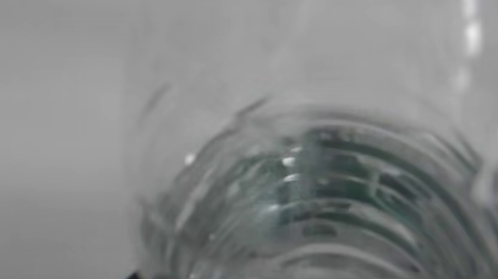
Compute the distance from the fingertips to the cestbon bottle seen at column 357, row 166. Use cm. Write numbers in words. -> Eight centimetres
